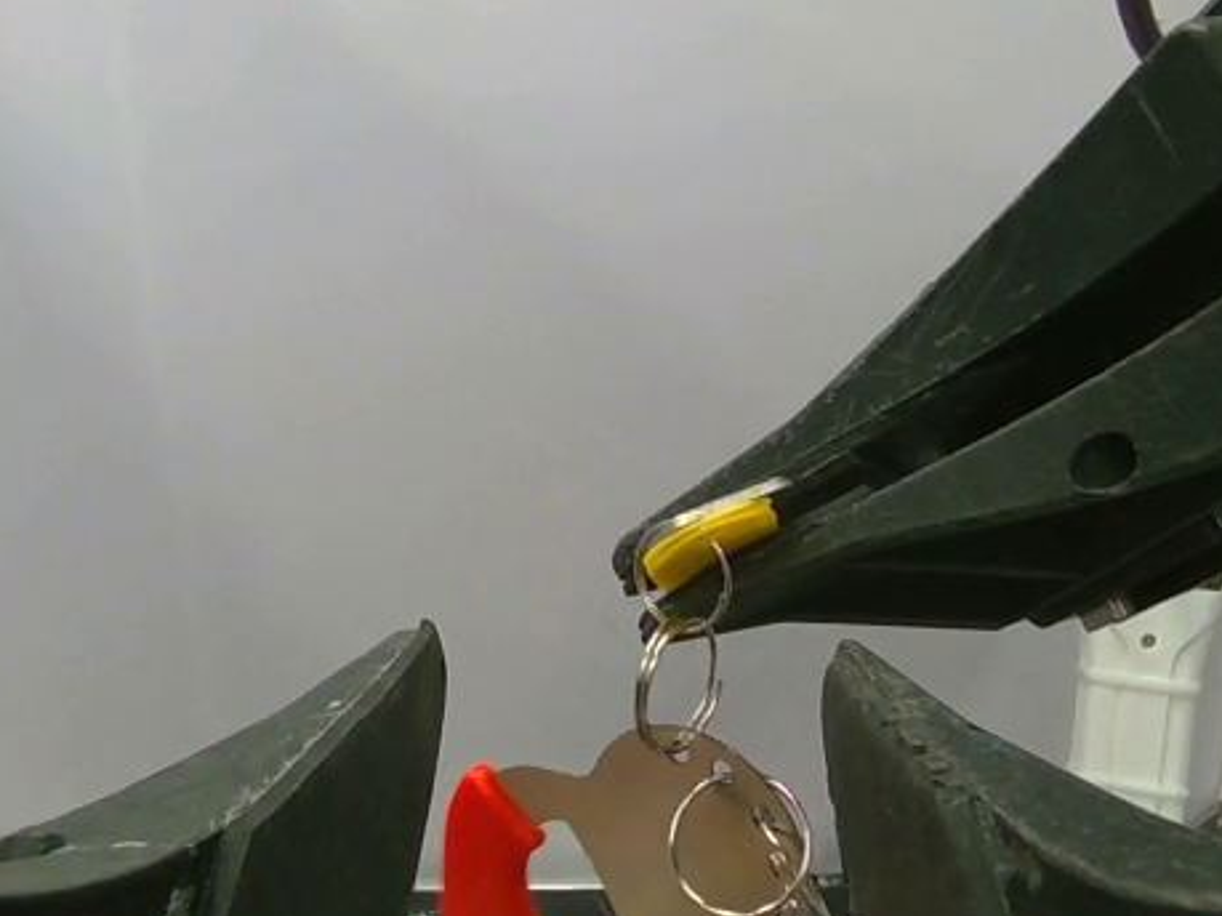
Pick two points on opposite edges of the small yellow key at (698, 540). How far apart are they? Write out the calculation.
Physical span: about 2.4 cm
Opposite edges: (645, 572), (771, 497)
Span in the image = sqrt((771 - 645)^2 + (572 - 497)^2) = 147 px
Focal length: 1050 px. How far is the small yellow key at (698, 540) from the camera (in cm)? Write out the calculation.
Depth = focal length * physical span / span in the image = 1050 * 2.4 / 147 = 17.1 cm
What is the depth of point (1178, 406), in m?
0.144
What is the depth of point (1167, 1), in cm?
59.6
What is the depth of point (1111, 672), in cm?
48.8
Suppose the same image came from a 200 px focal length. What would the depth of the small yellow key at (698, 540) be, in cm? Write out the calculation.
Depth = focal length * physical span / span in the image = 200 * 2.4 / 147 = 3.3 cm
